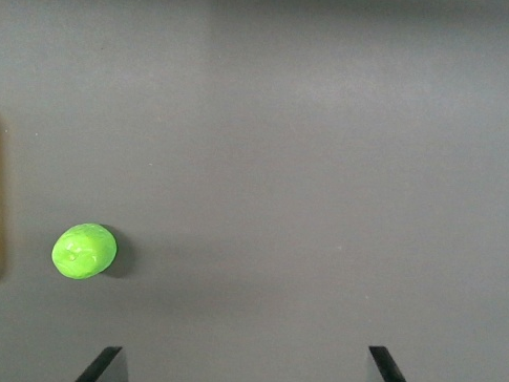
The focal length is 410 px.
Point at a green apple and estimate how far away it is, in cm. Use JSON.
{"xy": [86, 248], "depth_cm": 52.7}
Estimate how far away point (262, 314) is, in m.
0.607
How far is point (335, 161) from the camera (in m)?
0.559
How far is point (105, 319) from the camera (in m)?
0.615
